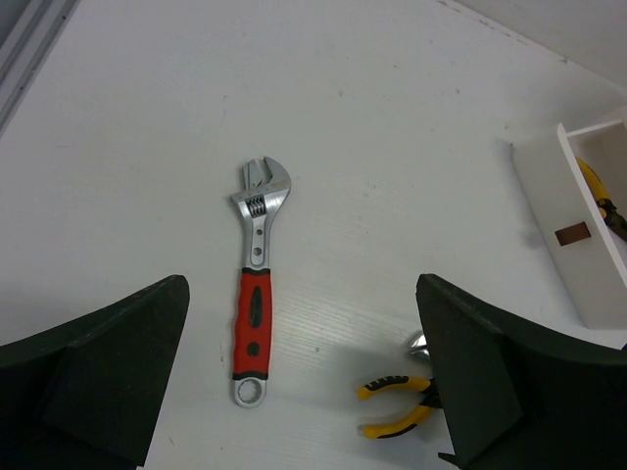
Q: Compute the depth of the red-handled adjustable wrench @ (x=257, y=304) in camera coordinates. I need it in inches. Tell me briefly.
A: Around 14.7 inches.
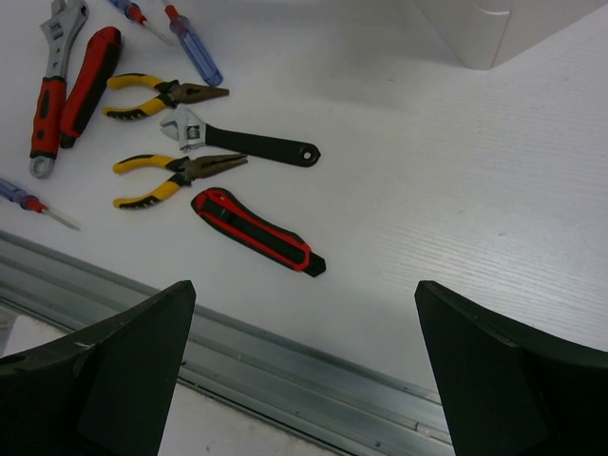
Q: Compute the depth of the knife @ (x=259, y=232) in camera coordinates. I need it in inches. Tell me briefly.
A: Around 14.4 inches.
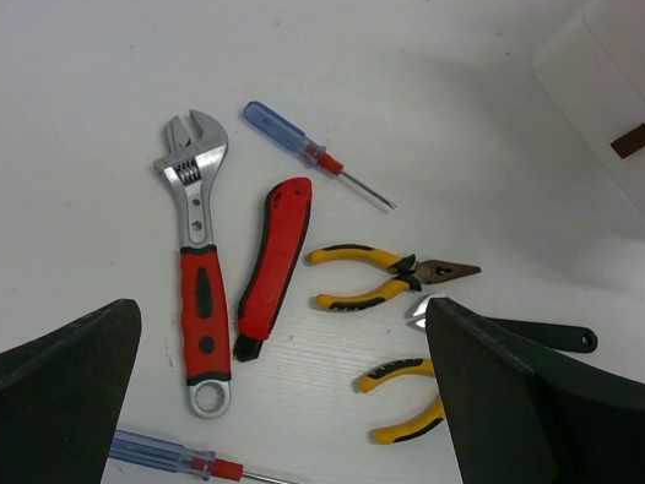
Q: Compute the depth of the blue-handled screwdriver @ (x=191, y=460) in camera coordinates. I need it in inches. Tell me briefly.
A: Around 13.0 inches.
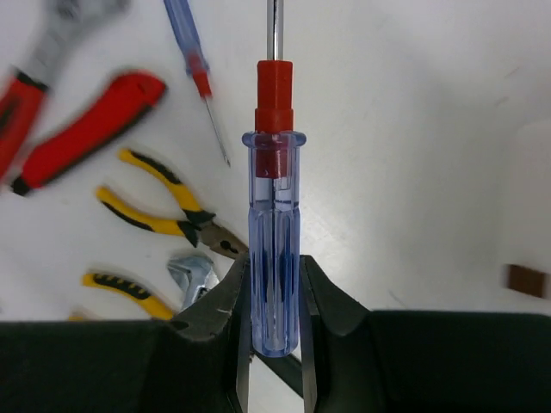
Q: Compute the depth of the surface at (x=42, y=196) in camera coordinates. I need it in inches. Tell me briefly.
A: Around 11.5 inches.
